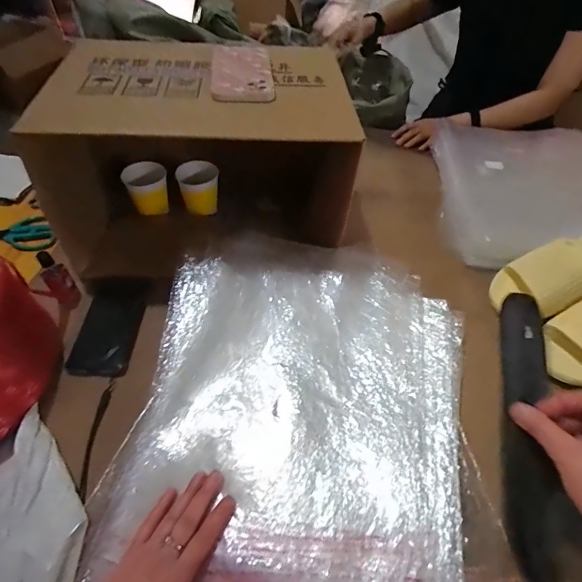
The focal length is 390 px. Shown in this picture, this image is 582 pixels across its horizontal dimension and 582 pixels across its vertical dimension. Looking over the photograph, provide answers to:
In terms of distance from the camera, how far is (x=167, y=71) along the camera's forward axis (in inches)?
21.56

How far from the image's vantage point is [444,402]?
47.1 cm

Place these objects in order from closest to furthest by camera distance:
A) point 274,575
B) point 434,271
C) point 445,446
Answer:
point 274,575 → point 445,446 → point 434,271

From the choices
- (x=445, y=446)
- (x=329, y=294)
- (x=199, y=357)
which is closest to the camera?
(x=445, y=446)

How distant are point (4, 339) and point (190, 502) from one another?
262 millimetres

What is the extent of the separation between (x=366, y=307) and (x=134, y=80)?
17.24 inches

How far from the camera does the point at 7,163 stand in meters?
0.868

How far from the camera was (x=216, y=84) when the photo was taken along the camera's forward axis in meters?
0.504

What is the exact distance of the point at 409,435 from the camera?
0.443 metres

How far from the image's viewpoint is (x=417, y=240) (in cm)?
76.6

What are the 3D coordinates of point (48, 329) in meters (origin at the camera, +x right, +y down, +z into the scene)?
(-0.316, 0.050, 0.506)

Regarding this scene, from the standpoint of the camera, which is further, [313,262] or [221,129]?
[313,262]

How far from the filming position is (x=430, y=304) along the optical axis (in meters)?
0.554

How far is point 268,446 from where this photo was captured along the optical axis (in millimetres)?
433

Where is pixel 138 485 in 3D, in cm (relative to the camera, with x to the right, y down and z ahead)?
(-16.1, 20.6, 41.1)

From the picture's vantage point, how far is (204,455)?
1.401 ft

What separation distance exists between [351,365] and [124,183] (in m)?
0.454

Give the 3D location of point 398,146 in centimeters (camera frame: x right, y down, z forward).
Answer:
(26.4, -35.4, 95.6)

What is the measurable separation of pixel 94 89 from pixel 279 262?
333 mm

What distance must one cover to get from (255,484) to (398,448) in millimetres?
160

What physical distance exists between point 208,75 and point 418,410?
51.3 centimetres

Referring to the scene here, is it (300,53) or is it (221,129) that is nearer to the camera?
(221,129)
